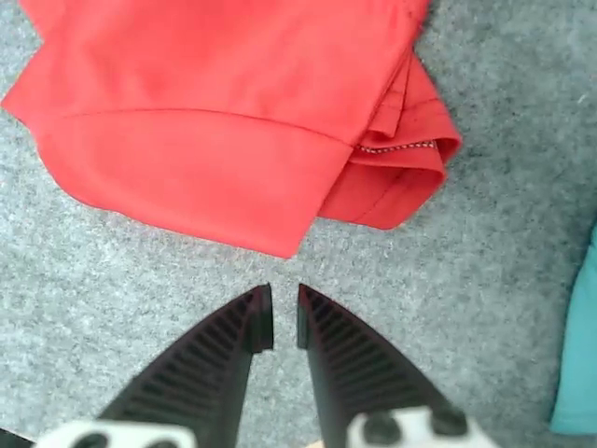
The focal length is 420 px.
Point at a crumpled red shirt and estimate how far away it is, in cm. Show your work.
Position in the image: (233, 122)
Edge pixels: (29, 129), (454, 129)
Apparent size = 454 - 29 = 425 px
True size ≈ 17.5 cm
Depth = focal length * true size / apparent size = 420 * 17.5 / 425 = 17.3 cm
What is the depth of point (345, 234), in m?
0.20
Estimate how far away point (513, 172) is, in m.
0.20
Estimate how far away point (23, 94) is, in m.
0.17
